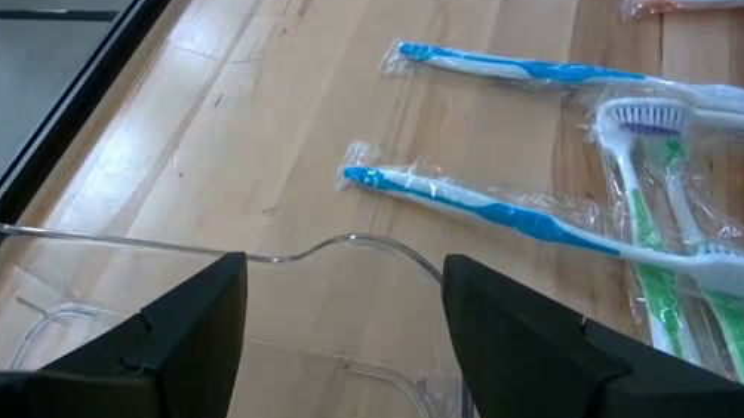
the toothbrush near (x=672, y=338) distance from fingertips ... 5.5 inches
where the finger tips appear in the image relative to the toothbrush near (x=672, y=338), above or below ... above
